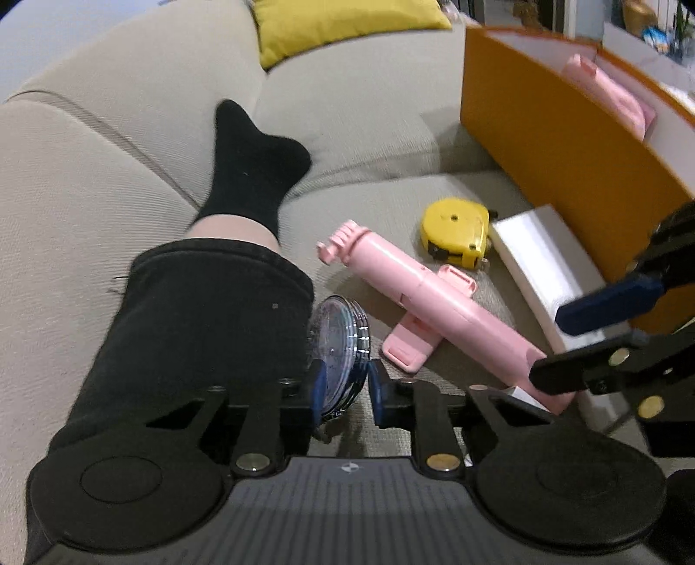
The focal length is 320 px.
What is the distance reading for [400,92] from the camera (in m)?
0.410

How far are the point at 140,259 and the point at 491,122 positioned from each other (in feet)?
1.081

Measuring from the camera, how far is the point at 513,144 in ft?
0.825

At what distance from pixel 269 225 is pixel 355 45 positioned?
23.58 inches

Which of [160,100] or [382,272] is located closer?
[382,272]

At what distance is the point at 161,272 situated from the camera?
18.5 cm

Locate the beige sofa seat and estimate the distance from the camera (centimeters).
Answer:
(369, 183), 31.5 centimeters

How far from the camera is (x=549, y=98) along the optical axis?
179 millimetres

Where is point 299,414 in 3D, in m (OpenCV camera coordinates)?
(-0.015, 0.039, 0.096)

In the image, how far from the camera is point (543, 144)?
21.0 cm

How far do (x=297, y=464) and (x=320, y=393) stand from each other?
50 millimetres

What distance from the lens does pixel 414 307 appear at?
7.70 inches

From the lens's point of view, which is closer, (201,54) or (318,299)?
(318,299)

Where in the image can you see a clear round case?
(336, 352)

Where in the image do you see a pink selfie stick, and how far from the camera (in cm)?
(416,286), 19.4 cm

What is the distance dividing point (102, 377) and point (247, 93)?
51.8cm

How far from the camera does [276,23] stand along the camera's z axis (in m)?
0.597

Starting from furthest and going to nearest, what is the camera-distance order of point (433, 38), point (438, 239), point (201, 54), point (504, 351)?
point (433, 38) > point (201, 54) > point (438, 239) > point (504, 351)

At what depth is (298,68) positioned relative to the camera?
595 mm

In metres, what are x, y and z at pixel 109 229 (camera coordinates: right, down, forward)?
(-0.195, -0.049, 0.215)
